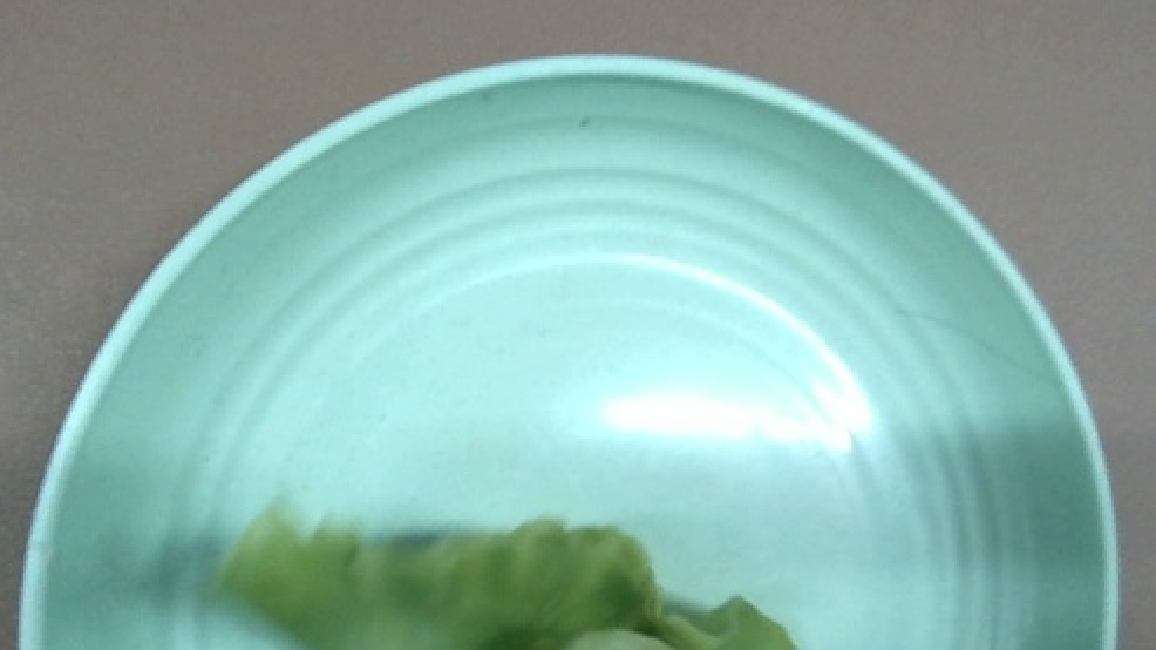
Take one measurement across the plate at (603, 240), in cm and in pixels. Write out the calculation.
Real size ≈ 19.5 cm
Edges: (42, 493), (1113, 502)
Apparent size = √((1113 − 42)² + (502 − 493)²) = 1071 px
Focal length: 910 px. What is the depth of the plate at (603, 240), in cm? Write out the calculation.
Depth = focal length × real size / apparent size = 910 × 19.5 / 1071 = 16.6 cm
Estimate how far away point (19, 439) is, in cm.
15.4
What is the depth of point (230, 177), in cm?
16.2
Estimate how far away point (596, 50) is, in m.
0.18
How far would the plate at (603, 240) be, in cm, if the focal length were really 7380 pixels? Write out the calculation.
Depth = focal length × real size / apparent size = 7380 × 19.5 / 1071 = 134.4 cm
